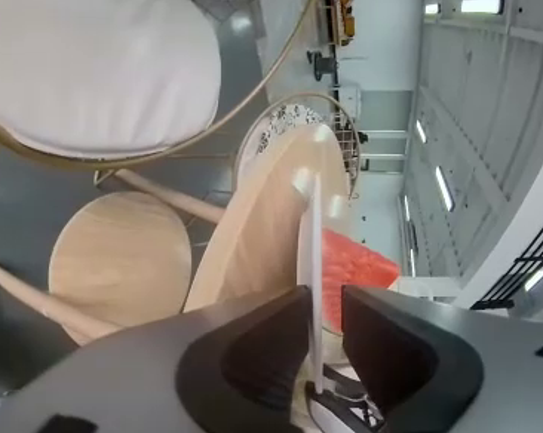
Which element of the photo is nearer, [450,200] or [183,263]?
[183,263]

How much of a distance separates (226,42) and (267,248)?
5.813 ft

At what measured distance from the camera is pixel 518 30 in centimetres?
83.7

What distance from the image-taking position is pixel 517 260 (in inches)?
75.13

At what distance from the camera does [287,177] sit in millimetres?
149

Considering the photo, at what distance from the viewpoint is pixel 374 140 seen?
503.4 centimetres

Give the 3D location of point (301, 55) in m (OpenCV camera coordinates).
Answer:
(0.355, -2.419, 2.841)

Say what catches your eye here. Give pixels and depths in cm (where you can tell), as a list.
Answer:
- plate (304,227)
- watermelon (358,264): 14.1 cm

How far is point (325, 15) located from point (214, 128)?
17.767 ft

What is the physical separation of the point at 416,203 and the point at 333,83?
3.778m

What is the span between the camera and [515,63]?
3.708ft

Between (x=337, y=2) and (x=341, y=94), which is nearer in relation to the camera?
(x=337, y=2)

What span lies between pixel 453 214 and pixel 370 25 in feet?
15.394

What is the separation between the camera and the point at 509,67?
1242mm

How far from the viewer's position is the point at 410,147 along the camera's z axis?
4.634 meters

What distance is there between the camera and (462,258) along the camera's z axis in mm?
2752

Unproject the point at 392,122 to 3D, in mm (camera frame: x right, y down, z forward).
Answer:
(3187, -2510, 5047)

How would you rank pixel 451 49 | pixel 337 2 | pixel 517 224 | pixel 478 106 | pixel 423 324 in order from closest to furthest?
pixel 423 324 → pixel 517 224 → pixel 478 106 → pixel 451 49 → pixel 337 2
